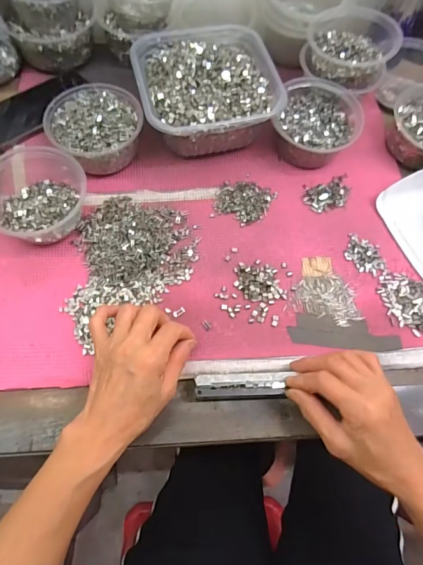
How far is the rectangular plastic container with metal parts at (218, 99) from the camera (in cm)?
50.7
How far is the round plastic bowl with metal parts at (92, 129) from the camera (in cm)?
48.0
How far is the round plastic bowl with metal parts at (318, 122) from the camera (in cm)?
49.9
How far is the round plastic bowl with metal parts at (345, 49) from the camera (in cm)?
50.5
